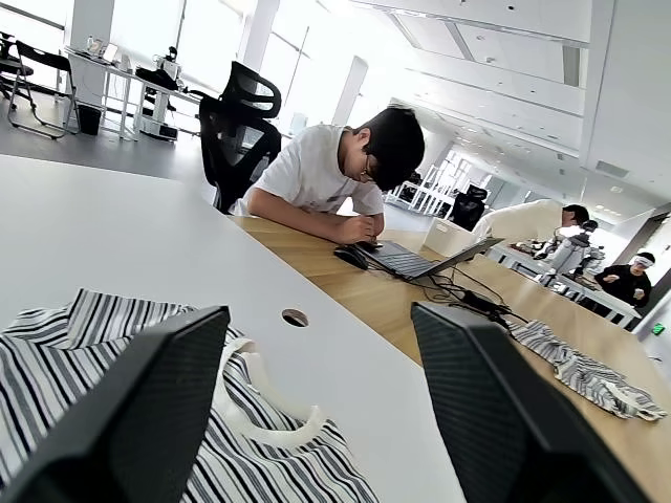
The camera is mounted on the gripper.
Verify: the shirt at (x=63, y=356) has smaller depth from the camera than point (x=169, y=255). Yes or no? Yes
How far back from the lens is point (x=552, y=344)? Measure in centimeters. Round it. Approximately 82 cm
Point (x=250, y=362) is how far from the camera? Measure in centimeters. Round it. Approximately 35 cm
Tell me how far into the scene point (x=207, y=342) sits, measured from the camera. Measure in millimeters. Approximately 87 mm
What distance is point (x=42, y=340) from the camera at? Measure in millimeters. Approximately 284 mm
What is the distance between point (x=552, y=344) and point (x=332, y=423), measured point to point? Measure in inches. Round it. Approximately 30 in
